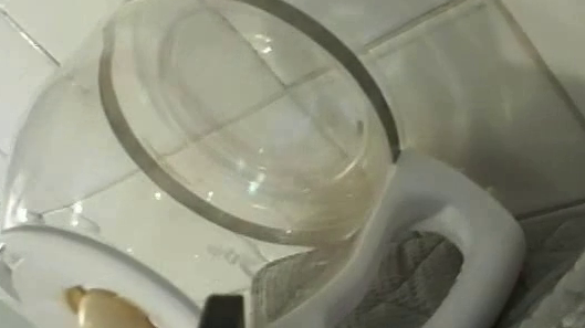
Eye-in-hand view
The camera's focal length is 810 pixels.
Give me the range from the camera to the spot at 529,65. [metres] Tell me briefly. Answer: Somewhere near 0.322 m.
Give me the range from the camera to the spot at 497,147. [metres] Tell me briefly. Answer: Somewhere near 0.357 m.
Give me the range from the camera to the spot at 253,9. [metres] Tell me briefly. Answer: Somewhere near 0.321 m.
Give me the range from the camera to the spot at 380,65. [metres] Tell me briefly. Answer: Somewhere near 0.351 m.
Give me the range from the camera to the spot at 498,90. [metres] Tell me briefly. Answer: Somewhere near 0.336 m.
